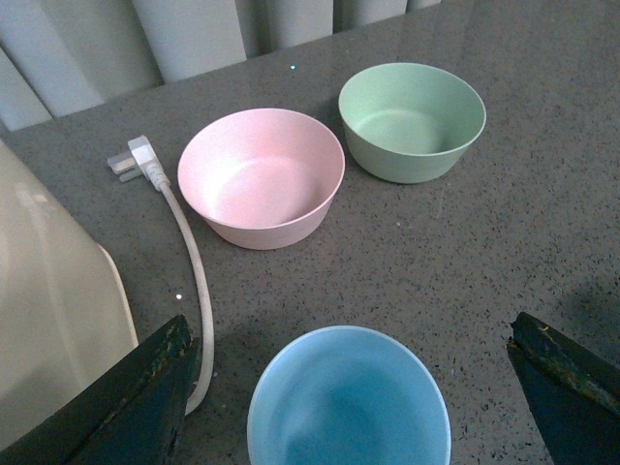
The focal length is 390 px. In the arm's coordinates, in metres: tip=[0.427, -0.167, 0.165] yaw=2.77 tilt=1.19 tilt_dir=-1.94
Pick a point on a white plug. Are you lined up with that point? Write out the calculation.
White plug: at (136, 159)
Going straight down, the gripper lands at: (323, 434)
Error right in the image ≈ -0.150 m
Error up in the image ≈ 0.196 m
Image right, in the arm's axes = (cos(yaw), sin(yaw)) = (cos(2.77), sin(2.77)) = (-0.932, 0.363)
Image up, in the arm's axes = (-sin(yaw), cos(yaw)) = (-0.363, -0.932)
Move = error right · image right + error up · image up = -0.150 · (-0.932, 0.363) + 0.196 · (-0.363, -0.932) = (0.069, -0.237) m
Target = tip + move = (0.427, -0.167) + (0.069, -0.237) = (0.496, -0.404) m
Length of the move = √(0.069² + (-0.237)²) = 0.247 m
Lined up (within 0.02 m)? 0.247 ≥ 0.02, so no
